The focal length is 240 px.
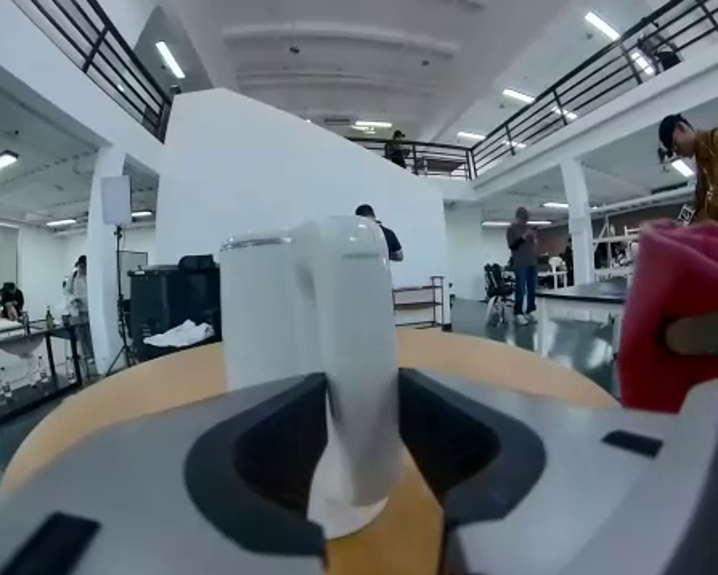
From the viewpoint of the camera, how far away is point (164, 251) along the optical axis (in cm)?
255.1

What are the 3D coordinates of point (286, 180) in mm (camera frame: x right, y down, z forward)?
(-910, -1318, 2769)

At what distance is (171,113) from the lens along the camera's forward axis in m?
2.366

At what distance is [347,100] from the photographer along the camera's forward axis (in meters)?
5.918

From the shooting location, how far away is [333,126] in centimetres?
674.8

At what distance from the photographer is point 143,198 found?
349.9cm

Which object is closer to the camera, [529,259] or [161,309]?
[161,309]

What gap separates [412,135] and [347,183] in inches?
254.74

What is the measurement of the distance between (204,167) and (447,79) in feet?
20.754

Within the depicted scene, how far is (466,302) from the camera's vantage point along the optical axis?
535.1 centimetres

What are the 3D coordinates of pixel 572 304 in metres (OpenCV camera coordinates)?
(1.208, 0.132, 1.128)

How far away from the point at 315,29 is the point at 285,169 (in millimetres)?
3982

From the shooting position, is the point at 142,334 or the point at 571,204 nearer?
the point at 142,334

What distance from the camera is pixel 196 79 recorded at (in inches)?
135.56

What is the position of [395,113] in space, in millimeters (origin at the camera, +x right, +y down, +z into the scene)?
(1207, -5576, 6556)

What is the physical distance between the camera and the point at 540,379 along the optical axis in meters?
0.389

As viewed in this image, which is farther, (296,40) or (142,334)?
(296,40)

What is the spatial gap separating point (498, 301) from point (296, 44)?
21.979ft

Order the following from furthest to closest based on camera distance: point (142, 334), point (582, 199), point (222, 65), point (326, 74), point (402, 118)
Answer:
point (402, 118)
point (326, 74)
point (222, 65)
point (582, 199)
point (142, 334)

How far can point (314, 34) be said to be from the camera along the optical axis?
349.6 centimetres

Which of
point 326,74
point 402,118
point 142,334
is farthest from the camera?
point 402,118

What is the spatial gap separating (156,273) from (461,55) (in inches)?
287.88

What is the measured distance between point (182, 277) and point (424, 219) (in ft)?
9.564
